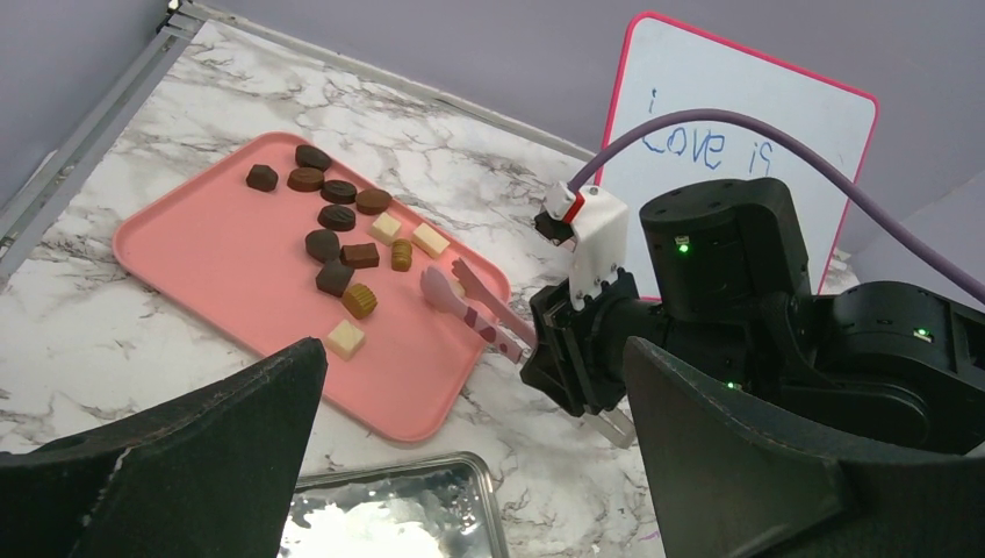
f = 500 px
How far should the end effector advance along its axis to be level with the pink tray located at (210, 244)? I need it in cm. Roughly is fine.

About 23 centimetres

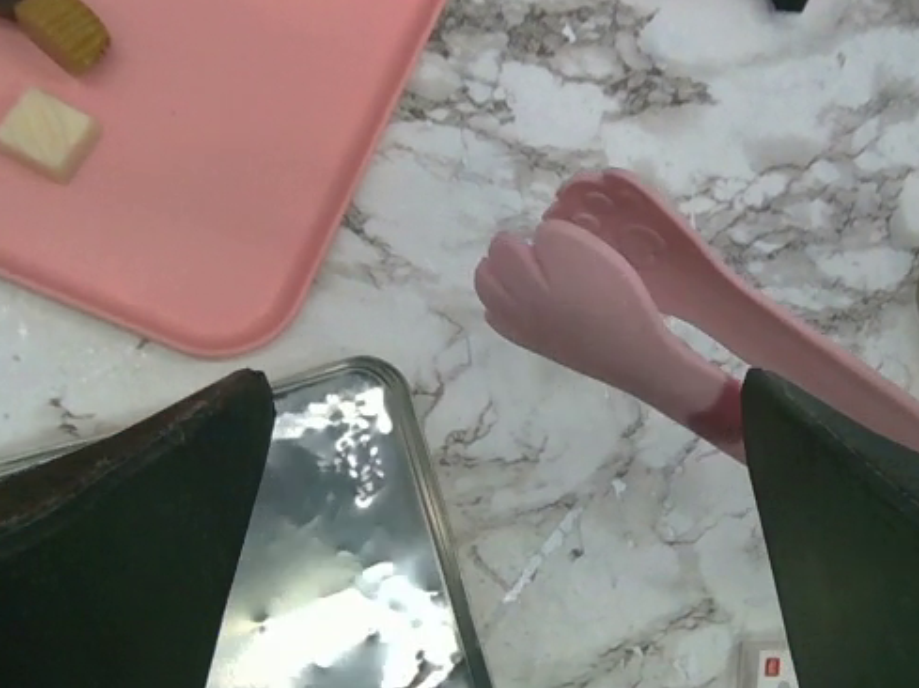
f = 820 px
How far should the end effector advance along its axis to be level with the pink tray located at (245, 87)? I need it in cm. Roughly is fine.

About 19 centimetres

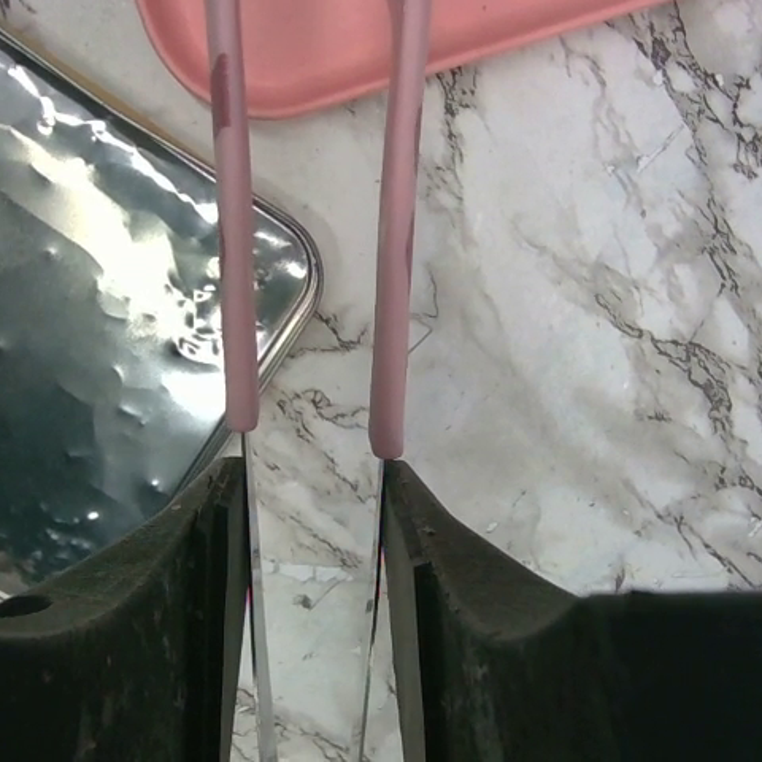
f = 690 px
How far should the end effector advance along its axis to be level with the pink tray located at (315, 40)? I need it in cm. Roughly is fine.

About 12 centimetres

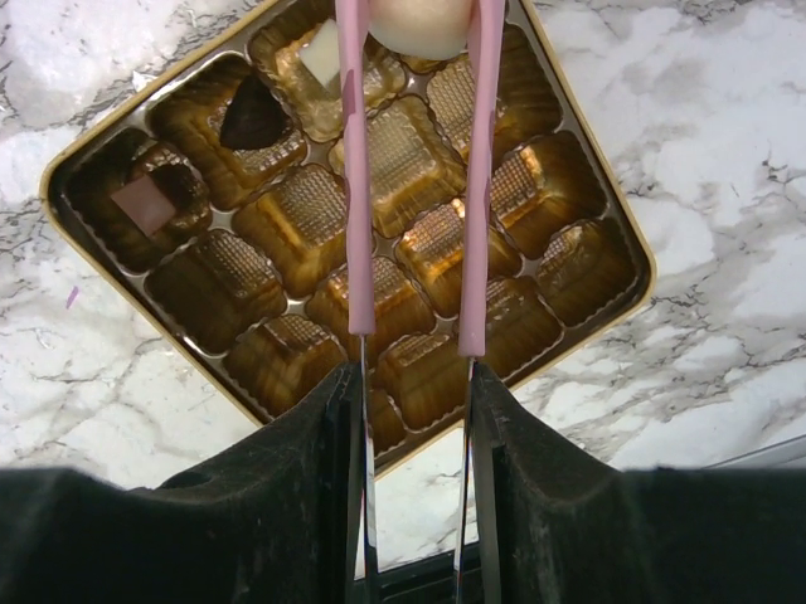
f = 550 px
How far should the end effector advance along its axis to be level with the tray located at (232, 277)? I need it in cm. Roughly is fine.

About 9 centimetres

